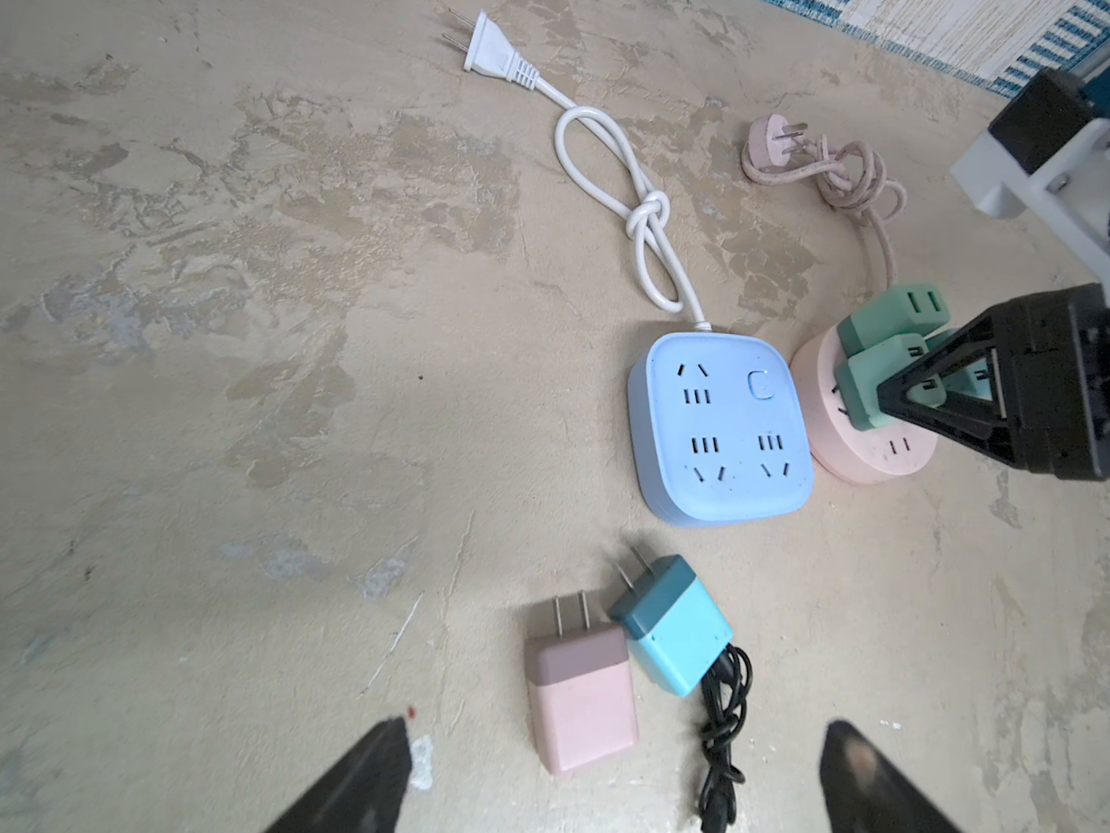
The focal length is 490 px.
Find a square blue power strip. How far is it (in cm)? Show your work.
Position in the image: (724, 466)
Edges: (703, 332), (733, 522)
Span in pixels = sqrt((733 - 703)^2 + (522 - 332)^2) = 192 px
Physical span ≈ 9.8 cm
Depth = focal length * physical span / span in pixels = 490 * 9.8 / 192 = 25.0 cm
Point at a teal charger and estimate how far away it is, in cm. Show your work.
Position in the image: (670, 618)
Edges: (629, 645), (708, 592)
Span in pixels = sqrt((708 - 629)^2 + (645 - 592)^2) = 95 px
Physical span ≈ 4.3 cm
Depth = focal length * physical span / span in pixels = 490 * 4.3 / 95 = 22.2 cm
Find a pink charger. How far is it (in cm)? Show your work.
Position in the image: (578, 667)
Edges: (528, 690), (630, 675)
Span in pixels = sqrt((630 - 528)^2 + (690 - 675)^2) = 103 px
Physical span ≈ 4.3 cm
Depth = focal length * physical span / span in pixels = 490 * 4.3 / 103 = 20.5 cm
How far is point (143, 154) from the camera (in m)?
0.228
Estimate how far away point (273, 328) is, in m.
0.226
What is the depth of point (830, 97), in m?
0.456
